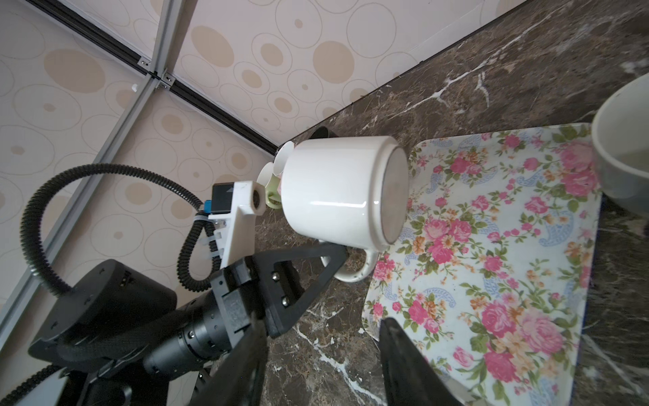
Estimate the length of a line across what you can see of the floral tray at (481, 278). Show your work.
Actual size ≈ 28.6 cm
Opposite edges: (461, 384), (502, 132)
Apparent size = √((502 - 461)² + (384 - 132)²) = 255 px
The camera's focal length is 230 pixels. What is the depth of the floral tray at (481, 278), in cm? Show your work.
Distance = focal length × actual size / apparent size = 230 × 28.6 / 255 = 25.8 cm
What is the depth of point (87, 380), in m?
0.177
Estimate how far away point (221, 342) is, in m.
0.195
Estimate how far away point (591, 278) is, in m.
0.207
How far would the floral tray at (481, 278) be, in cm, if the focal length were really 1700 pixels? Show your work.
Distance = focal length × actual size / apparent size = 1700 × 28.6 / 255 = 190.7 cm
